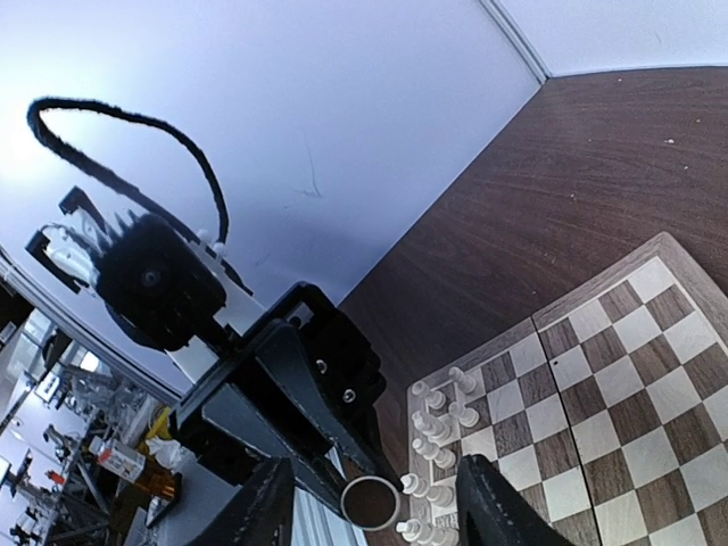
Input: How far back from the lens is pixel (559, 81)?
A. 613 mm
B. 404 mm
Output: A
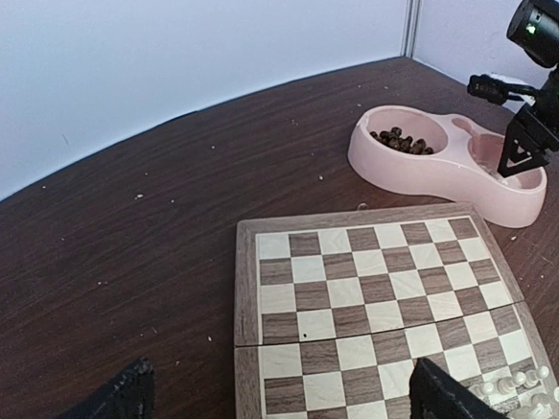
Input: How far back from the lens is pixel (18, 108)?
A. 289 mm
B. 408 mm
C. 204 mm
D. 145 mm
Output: B
